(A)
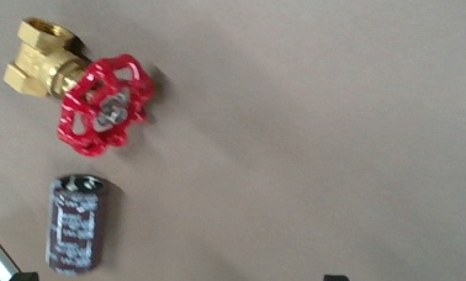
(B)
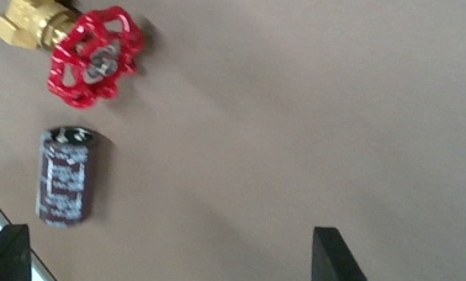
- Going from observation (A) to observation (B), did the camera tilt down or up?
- down
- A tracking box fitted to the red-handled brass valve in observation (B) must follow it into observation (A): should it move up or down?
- down
